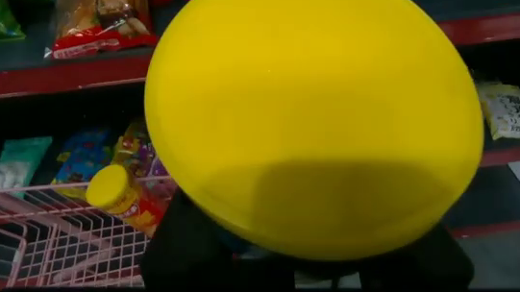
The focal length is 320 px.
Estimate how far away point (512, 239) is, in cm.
119.9
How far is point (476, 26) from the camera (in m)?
0.48
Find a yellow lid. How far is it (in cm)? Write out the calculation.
Location: (108, 185)
Edges: (92, 204), (123, 167)
Apparent size = √((123 − 92)² + (204 − 167)²) = 48 px
True size ≈ 6.7 cm
Distance = focal length × true size / apparent size = 320 × 6.7 / 48 = 44.7 cm
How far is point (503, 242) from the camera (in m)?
1.17
